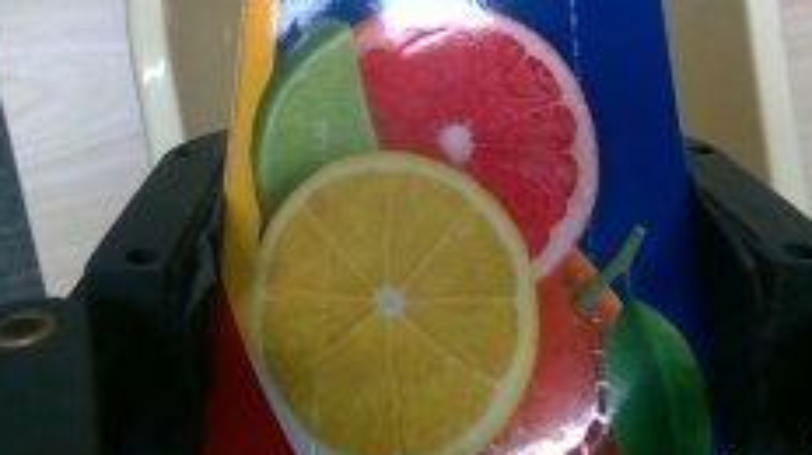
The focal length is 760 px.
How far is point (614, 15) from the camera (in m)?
0.093
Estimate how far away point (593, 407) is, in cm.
7.8
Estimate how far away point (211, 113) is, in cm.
23.3
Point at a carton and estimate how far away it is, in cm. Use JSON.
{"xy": [460, 407], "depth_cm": 7.8}
